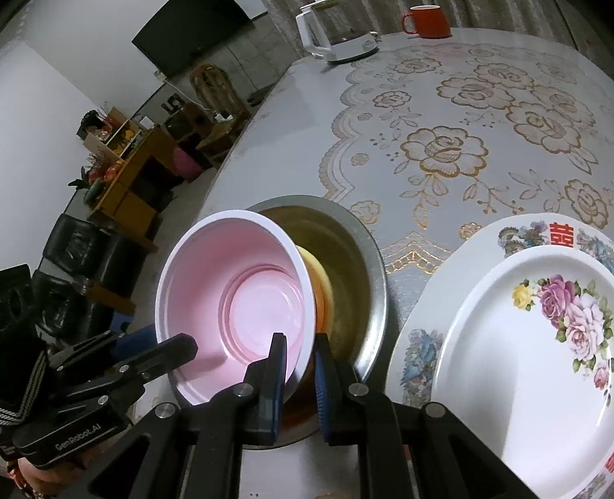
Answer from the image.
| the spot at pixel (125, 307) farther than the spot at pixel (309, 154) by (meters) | 1.539 |
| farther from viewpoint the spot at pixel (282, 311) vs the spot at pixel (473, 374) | spot at pixel (282, 311) |
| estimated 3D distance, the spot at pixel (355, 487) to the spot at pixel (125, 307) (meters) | 2.451 |
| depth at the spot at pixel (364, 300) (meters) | 0.132 |
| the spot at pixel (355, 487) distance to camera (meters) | 0.108 |
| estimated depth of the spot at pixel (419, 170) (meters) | 0.218 |
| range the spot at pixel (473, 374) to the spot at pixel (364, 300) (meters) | 0.079 |
